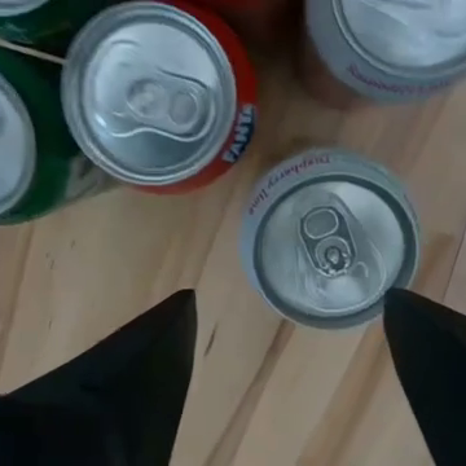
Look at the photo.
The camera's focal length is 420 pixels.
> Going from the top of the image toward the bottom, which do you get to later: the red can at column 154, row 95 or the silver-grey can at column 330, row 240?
the silver-grey can
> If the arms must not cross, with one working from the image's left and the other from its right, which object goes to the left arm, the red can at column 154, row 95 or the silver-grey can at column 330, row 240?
the red can
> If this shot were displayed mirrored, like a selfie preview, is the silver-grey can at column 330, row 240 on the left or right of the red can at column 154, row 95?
left
